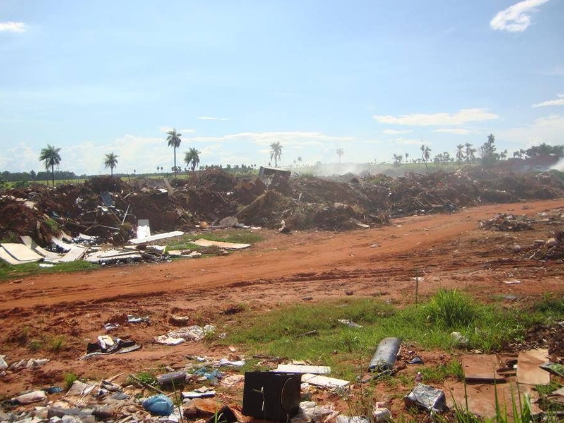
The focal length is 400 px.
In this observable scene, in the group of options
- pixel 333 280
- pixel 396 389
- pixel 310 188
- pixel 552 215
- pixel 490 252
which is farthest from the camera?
pixel 310 188

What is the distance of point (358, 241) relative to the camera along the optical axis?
50.5 ft

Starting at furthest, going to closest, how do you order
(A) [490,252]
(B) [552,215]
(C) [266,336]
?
1. (B) [552,215]
2. (A) [490,252]
3. (C) [266,336]

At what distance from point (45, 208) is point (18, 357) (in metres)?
11.4

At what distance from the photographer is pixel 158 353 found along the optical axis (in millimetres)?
5913

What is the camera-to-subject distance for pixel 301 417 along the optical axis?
3833mm

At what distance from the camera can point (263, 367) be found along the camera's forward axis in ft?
17.1

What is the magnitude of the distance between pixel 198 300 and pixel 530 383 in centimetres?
620

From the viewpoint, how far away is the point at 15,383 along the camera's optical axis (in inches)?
200

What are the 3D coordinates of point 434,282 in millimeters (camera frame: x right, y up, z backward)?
(3443, -1608, -8914)

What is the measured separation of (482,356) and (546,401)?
140 cm

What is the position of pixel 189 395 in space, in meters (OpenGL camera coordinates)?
(-1.04, -2.07, -4.47)

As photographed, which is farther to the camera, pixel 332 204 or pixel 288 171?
pixel 288 171

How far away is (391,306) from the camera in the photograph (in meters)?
7.14

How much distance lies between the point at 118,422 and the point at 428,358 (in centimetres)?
367

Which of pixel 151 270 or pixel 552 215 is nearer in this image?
pixel 151 270

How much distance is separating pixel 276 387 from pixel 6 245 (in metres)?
12.2

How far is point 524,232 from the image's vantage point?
45.6 feet

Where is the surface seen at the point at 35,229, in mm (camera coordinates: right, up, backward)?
(-8343, -611, -13517)

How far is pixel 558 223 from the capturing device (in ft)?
49.8

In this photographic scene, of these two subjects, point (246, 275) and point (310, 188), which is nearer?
point (246, 275)

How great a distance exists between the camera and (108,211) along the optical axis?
653 inches

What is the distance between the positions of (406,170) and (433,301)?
230ft
